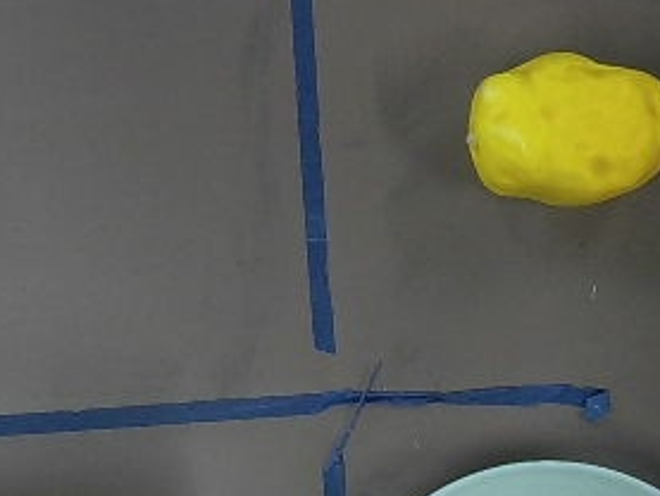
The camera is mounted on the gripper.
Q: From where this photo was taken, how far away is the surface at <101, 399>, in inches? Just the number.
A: 20.5
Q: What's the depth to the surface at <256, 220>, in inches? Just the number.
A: 20.7
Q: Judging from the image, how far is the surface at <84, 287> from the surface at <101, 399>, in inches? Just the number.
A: 2.1
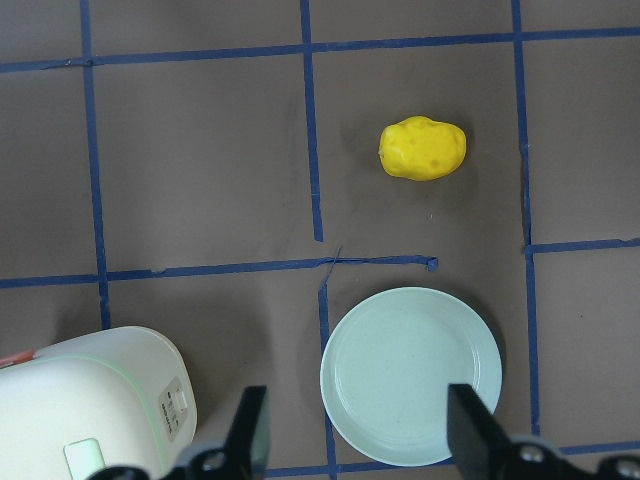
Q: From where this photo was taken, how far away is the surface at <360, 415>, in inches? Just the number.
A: 20.6
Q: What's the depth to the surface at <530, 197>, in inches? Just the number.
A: 20.8
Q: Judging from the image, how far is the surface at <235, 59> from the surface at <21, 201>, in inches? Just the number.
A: 11.3
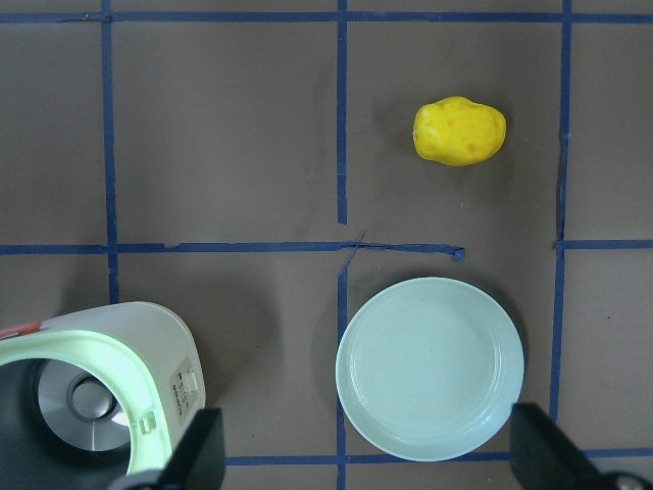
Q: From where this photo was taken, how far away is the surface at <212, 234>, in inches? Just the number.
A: 20.1
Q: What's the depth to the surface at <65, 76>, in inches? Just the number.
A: 19.4
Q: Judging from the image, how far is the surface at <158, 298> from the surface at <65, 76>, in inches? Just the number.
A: 9.9
